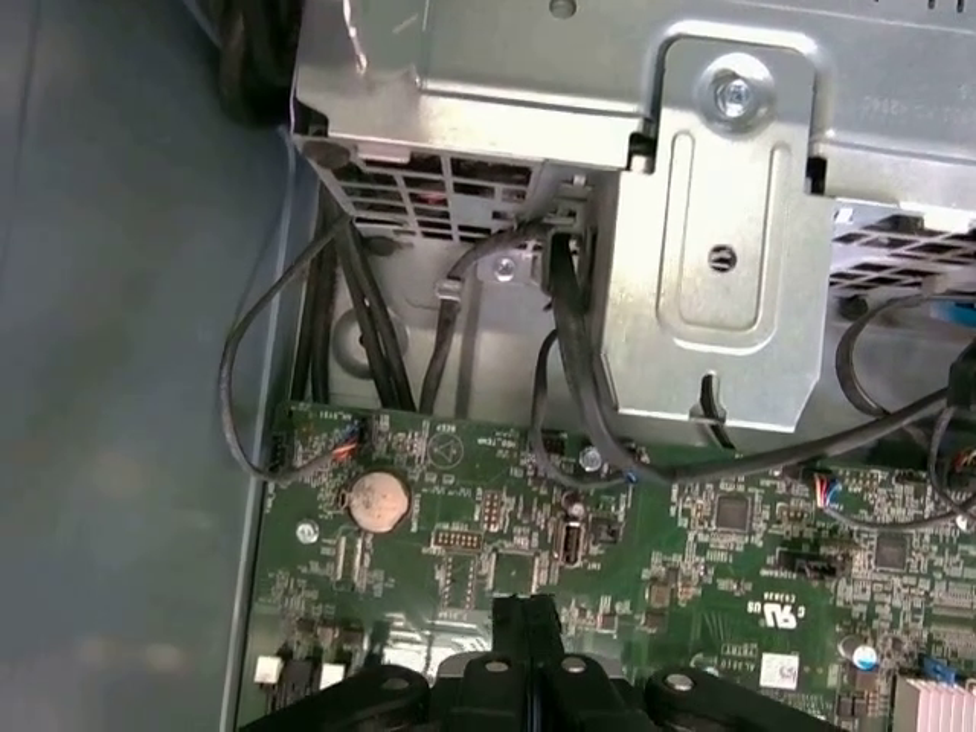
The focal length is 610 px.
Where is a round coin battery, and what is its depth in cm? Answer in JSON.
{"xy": [377, 500], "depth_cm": 20.2}
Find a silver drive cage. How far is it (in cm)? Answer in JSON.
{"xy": [717, 260], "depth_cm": 13.2}
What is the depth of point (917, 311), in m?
0.229
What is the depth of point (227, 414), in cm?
16.9
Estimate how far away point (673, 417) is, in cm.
13.0
